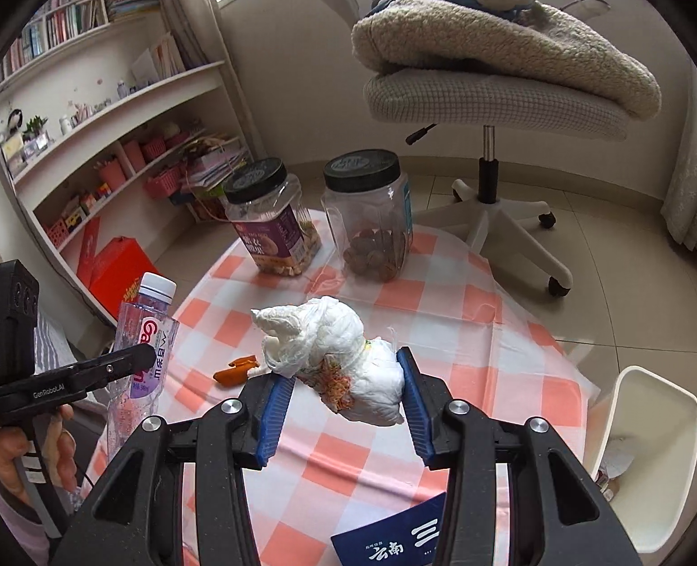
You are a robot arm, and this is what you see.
Guess how far point (x=393, y=291) is from the lens.
14.4 inches
Guess how far point (x=280, y=411) is from the lens.
3.5 inches
Guess how far point (x=329, y=118) is from the lens.
42.1 inches
Guess how far point (x=411, y=55) is from the lens.
11.1 inches
Guess how far point (x=519, y=361) is from the lens.
10.1 inches
Guess how far point (x=260, y=341) is from the lens.
14.1 inches
